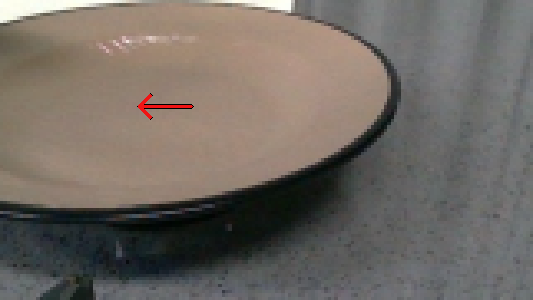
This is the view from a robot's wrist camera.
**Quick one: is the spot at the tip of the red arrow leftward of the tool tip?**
Yep.

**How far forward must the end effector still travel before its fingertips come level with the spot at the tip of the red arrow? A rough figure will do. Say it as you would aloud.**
One hundred ninety-three millimetres.

